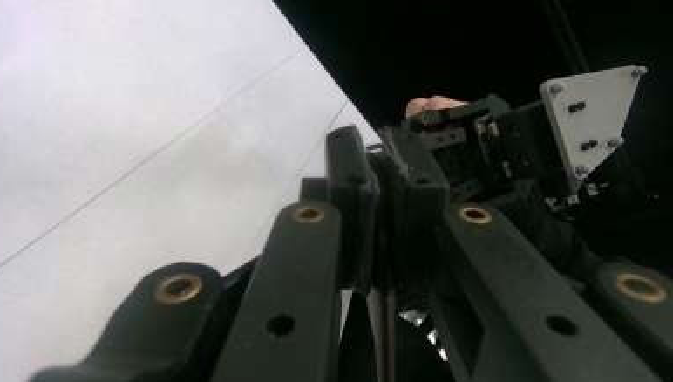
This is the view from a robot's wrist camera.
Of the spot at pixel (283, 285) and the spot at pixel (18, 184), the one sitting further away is the spot at pixel (18, 184).
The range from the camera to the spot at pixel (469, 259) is 6.7 cm.
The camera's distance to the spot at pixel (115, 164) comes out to 22.7 cm.
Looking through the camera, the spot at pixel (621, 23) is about 99.1 cm away.
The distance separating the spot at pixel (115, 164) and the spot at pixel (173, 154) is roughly 4.3 cm.
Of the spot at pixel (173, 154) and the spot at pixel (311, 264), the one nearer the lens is the spot at pixel (311, 264).
